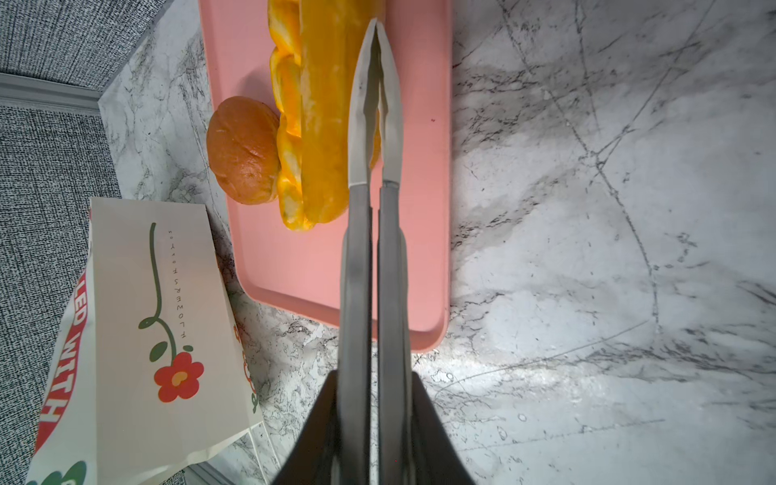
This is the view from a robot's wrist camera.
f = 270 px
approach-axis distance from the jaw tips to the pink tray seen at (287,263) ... 8in
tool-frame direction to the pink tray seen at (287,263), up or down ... down
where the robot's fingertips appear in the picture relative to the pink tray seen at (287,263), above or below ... below
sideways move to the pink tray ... 4in left
